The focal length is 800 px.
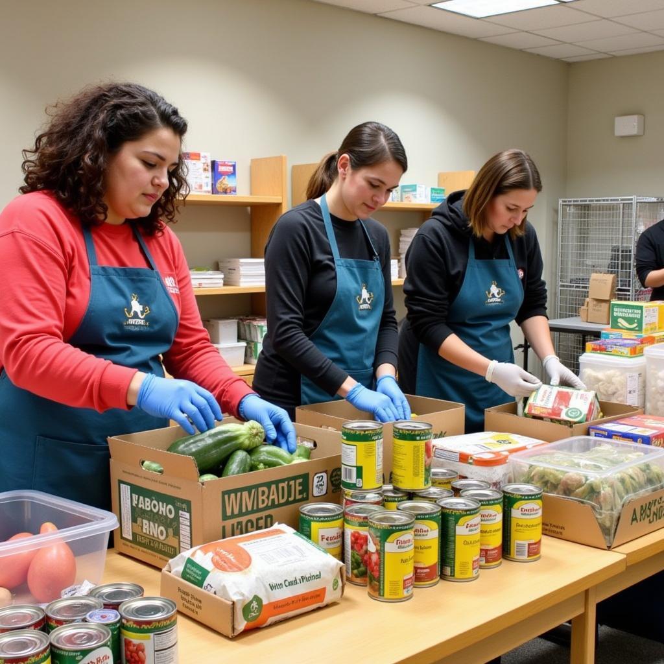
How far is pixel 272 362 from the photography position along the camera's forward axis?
244cm

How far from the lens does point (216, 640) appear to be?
1.25m

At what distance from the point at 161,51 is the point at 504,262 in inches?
105

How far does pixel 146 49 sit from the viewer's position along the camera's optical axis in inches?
172

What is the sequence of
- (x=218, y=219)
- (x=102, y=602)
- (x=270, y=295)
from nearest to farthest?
(x=102, y=602), (x=270, y=295), (x=218, y=219)

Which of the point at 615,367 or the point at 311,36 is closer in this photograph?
the point at 615,367

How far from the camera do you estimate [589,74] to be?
712cm

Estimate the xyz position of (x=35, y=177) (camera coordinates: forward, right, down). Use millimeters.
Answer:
(1723, -635, -332)

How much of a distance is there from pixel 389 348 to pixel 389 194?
491 millimetres

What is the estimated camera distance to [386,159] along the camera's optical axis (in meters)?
2.29

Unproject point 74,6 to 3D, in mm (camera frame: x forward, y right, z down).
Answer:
(4074, -1304, -1649)

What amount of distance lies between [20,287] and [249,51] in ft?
11.9

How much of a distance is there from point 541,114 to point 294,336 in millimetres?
5452

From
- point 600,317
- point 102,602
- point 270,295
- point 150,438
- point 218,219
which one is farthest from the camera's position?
point 600,317

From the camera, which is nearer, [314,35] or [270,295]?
[270,295]

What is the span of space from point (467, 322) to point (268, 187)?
2.43 metres

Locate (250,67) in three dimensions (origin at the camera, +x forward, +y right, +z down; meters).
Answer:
(4.84, -0.49, -1.59)

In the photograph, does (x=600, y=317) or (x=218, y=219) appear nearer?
(x=218, y=219)

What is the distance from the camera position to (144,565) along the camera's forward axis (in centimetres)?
157

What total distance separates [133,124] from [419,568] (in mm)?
1067

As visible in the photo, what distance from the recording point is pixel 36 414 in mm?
1699

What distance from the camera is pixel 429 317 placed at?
101 inches

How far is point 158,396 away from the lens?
1.57 meters
